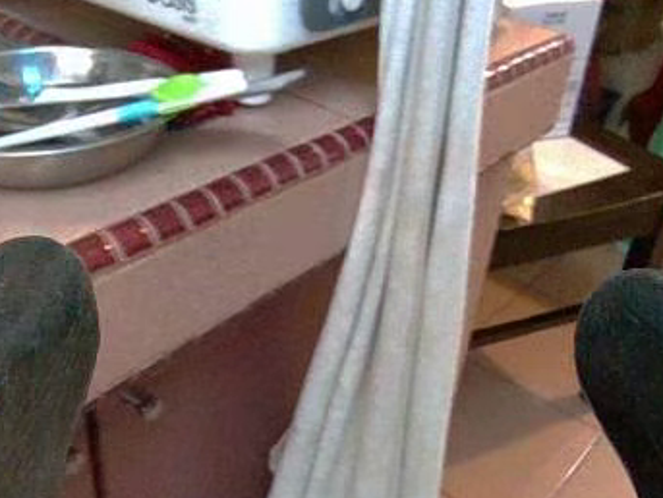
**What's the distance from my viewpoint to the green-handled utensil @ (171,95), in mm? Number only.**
367

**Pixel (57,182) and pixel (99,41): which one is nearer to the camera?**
pixel (57,182)

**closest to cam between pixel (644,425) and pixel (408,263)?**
pixel (644,425)

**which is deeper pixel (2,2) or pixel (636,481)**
pixel (2,2)

